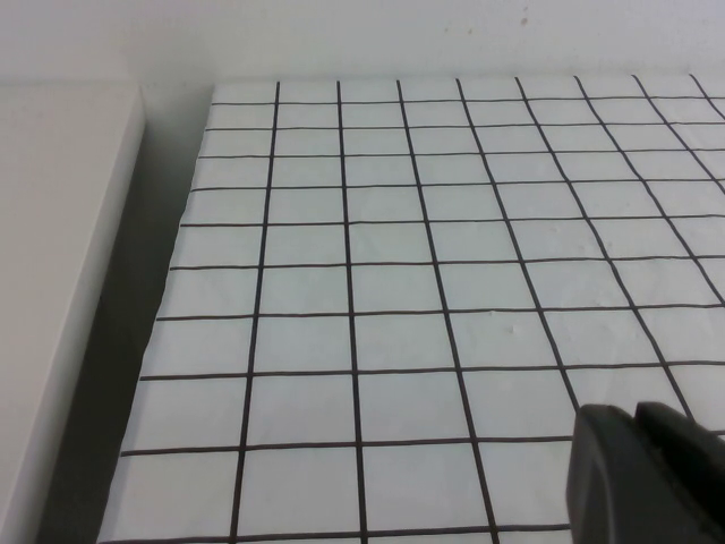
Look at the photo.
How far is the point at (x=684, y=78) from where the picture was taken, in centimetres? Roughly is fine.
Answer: It's roughly 60 cm from the lens.
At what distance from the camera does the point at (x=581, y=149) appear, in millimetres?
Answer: The depth is 504 mm.
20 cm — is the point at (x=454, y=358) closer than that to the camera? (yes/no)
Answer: no
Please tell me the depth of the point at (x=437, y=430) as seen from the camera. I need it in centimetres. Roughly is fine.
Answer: The camera is 31 cm from the point at (x=437, y=430).
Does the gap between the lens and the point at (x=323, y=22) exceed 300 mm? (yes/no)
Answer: yes
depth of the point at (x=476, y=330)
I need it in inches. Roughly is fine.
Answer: That's 14 in.
